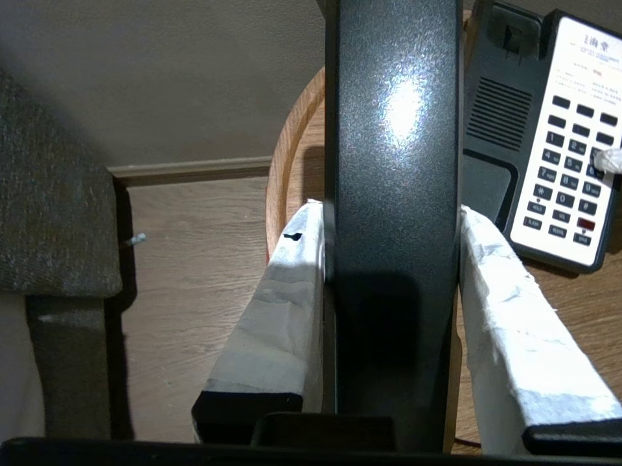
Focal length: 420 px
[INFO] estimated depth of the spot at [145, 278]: 93.0 cm
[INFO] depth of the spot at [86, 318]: 70.5 cm
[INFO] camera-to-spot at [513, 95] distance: 31.7 cm
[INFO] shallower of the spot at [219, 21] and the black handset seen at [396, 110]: the black handset seen at [396, 110]
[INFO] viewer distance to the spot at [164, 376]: 87.6 cm
